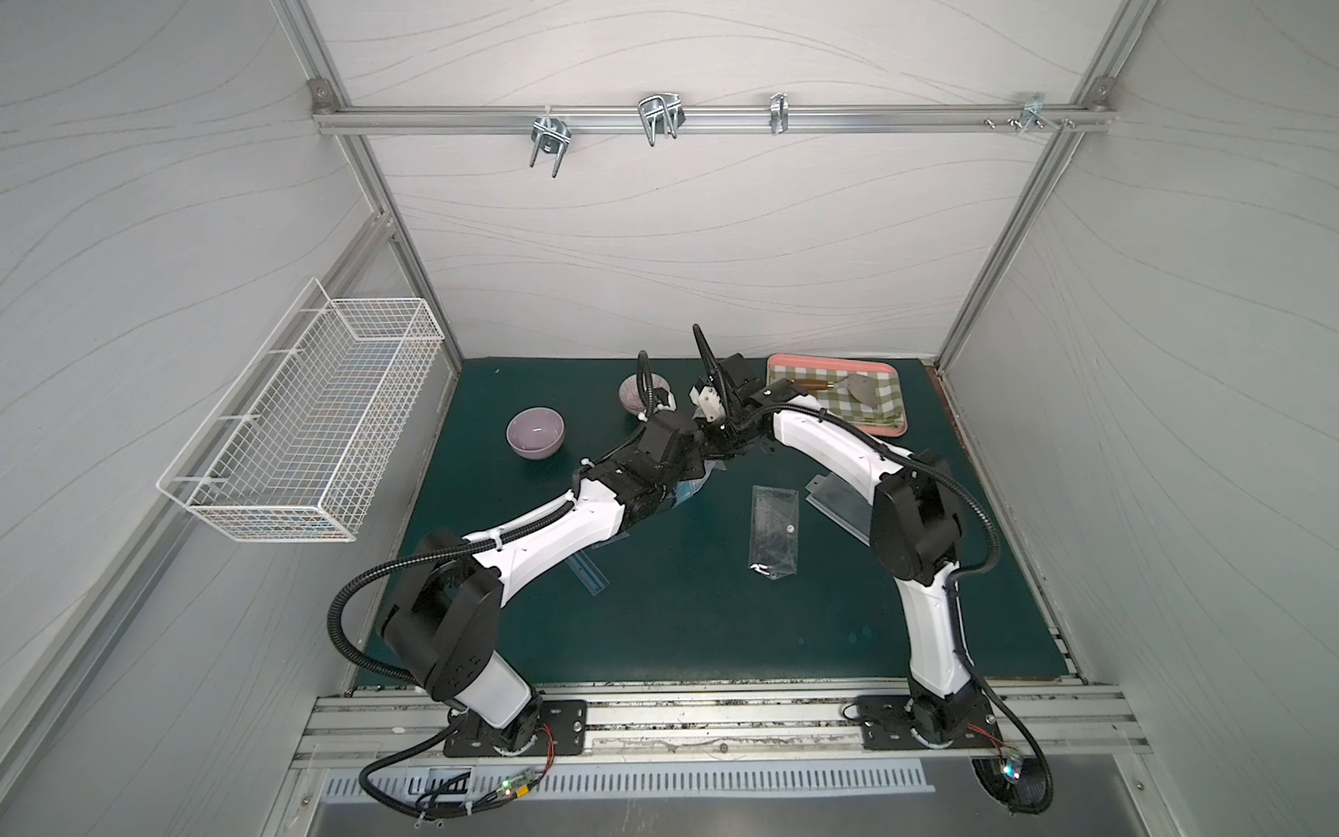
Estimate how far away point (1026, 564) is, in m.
0.965
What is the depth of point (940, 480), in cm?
56.3
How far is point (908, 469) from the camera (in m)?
0.573
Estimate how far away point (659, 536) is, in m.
0.951
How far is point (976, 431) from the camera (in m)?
1.168
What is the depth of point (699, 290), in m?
1.127
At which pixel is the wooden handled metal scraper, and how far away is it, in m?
(863, 388), 1.175 m
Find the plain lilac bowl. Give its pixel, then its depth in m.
(536, 432), 1.075 m
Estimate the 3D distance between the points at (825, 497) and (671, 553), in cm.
32.6
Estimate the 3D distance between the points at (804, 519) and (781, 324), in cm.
47.2
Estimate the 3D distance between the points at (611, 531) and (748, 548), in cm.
41.2
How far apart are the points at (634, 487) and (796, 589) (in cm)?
44.6
